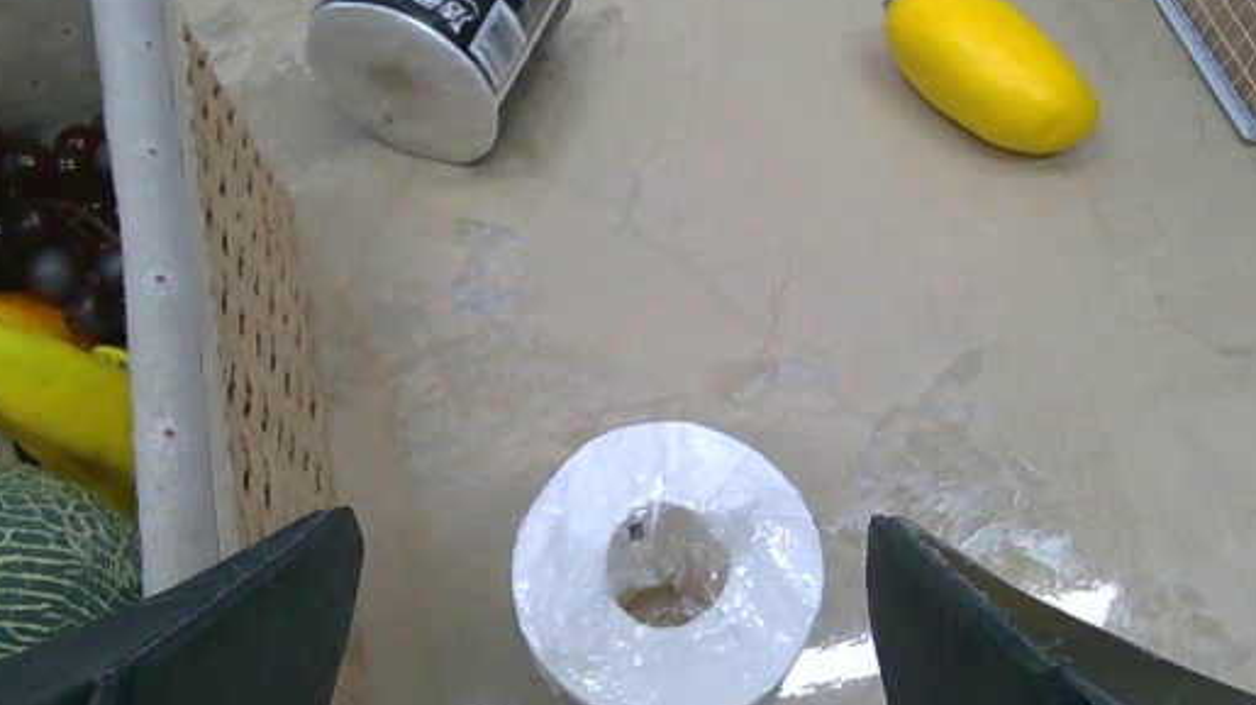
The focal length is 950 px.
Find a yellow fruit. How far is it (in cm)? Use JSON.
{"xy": [969, 50], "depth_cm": 47.1}
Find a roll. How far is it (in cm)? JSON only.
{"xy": [664, 557], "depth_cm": 30.1}
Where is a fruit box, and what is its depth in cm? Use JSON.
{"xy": [37, 6], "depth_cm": 35.9}
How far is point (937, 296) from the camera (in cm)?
46.4
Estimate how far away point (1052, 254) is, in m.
0.47
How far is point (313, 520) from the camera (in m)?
0.14
